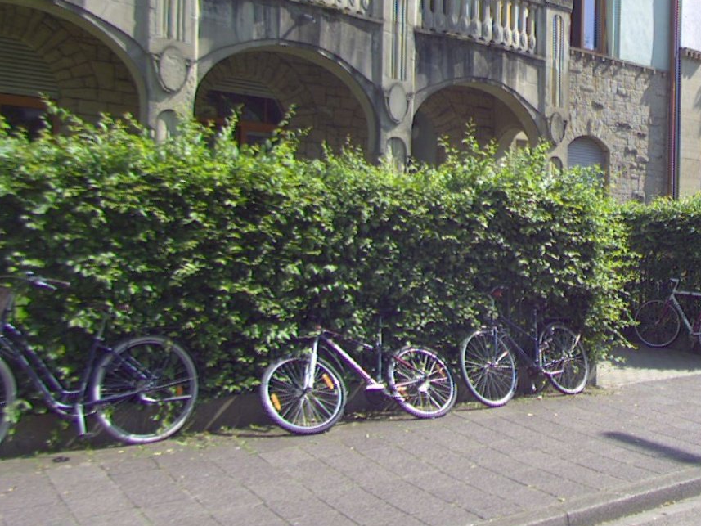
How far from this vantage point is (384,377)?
6734 millimetres

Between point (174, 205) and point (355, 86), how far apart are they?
584cm

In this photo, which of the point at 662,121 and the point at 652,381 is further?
the point at 662,121

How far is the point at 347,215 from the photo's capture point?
21.9 feet

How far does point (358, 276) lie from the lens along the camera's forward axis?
23.2 ft

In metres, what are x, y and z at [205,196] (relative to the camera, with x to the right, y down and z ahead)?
(-1.02, -0.47, 6.25)

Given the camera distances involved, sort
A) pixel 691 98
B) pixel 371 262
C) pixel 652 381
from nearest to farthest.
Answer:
pixel 371 262 → pixel 652 381 → pixel 691 98

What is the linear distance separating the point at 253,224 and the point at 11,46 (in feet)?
20.2

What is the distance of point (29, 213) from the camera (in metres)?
5.60

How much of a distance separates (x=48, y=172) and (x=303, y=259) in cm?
187

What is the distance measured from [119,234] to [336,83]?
7.43m

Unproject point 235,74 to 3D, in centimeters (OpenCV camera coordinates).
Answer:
(-161, -263, 1228)

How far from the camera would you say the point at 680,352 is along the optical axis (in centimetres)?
1011

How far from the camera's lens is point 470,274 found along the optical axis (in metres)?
7.33

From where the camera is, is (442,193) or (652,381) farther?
(652,381)

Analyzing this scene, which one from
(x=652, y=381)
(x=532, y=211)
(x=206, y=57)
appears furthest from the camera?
(x=206, y=57)

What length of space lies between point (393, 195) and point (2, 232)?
2.87m

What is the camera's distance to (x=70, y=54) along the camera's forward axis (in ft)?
36.4

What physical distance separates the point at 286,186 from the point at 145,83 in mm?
4251

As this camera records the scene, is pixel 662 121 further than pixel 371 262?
Yes

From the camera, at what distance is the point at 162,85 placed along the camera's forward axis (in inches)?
396

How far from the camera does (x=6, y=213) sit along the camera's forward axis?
18.4ft

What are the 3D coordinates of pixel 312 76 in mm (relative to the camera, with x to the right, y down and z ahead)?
(-524, -2718, 12610)
